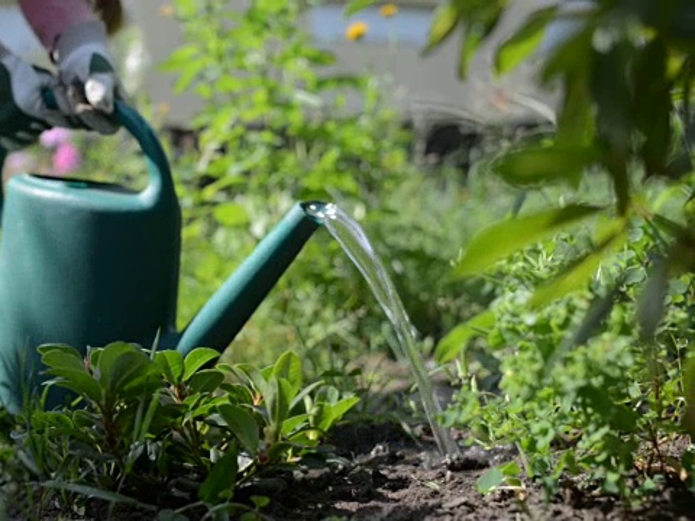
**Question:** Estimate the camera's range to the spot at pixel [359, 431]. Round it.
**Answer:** That's 8 ft.

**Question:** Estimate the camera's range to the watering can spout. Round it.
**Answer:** That's 8 ft.

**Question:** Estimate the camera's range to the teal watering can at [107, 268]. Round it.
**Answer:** That's 8 ft.

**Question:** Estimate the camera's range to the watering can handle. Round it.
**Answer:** That's 8 ft.

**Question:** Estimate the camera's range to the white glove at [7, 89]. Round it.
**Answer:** That's 9 ft.

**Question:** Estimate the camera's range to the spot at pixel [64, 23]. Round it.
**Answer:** That's 9 ft.

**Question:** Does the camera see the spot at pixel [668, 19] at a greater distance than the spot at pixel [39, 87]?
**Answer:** No.

